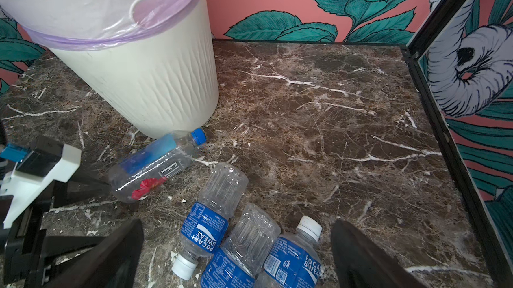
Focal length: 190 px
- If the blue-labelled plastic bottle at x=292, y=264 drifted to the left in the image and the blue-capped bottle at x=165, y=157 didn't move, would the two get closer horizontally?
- yes
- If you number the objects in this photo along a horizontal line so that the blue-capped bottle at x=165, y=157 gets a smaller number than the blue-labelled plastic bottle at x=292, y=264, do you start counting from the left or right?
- left
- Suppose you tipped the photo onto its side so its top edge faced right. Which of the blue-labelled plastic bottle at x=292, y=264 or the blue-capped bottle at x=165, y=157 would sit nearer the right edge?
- the blue-capped bottle
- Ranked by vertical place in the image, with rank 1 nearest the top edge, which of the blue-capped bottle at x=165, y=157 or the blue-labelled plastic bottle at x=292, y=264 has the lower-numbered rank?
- the blue-capped bottle
